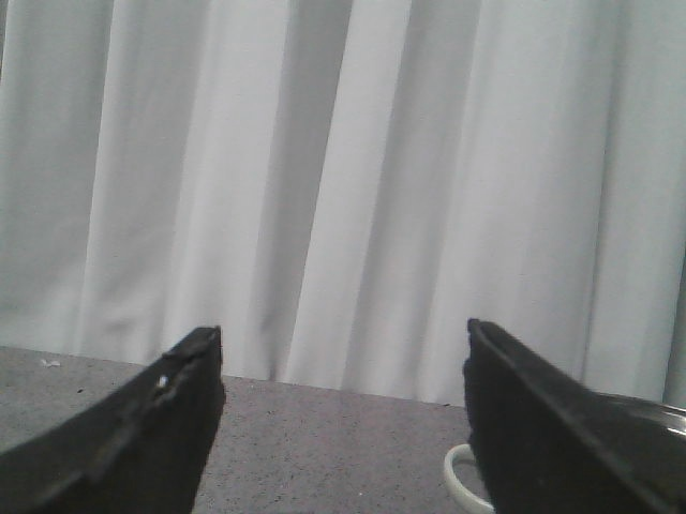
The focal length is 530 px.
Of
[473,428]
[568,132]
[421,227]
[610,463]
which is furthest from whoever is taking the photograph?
[421,227]

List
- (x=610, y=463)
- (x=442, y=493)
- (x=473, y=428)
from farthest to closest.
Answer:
(x=442, y=493) > (x=473, y=428) > (x=610, y=463)

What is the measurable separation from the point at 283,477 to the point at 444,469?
0.23 metres

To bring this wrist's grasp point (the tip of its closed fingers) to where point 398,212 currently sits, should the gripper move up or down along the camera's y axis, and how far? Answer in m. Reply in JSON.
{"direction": "up", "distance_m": 0.063}

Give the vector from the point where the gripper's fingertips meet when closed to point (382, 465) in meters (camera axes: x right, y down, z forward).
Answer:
(0.040, 0.207, 0.439)

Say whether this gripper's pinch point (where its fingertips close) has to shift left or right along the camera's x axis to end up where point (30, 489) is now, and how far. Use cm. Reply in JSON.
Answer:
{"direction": "left", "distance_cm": 3.1}

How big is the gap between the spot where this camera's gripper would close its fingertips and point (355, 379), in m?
0.62

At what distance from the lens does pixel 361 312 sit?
0.69 meters

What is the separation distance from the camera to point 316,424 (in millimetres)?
619

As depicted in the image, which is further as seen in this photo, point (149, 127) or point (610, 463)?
point (149, 127)

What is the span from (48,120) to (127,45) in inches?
5.72

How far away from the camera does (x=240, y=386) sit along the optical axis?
0.69 m

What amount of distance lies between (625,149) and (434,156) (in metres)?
0.23

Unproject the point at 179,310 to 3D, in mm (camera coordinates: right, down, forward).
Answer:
(-224, 101, 723)

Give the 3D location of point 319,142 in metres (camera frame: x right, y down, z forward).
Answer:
(-0.030, -0.119, 0.676)

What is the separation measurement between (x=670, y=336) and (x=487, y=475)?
67.7 centimetres

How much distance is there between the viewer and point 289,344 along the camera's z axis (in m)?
0.72

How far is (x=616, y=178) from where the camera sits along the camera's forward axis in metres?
0.65

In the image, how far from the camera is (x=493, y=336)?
104 millimetres

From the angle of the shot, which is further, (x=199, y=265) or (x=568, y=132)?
(x=199, y=265)

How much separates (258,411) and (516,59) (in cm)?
51.9

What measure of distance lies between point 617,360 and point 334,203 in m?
0.40

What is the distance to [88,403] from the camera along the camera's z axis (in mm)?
613

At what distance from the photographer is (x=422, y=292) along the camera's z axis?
27.38 inches

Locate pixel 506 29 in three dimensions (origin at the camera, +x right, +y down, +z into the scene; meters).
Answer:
(0.194, -0.246, 0.634)

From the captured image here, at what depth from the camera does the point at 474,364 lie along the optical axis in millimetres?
107

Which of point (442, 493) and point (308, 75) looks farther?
point (308, 75)
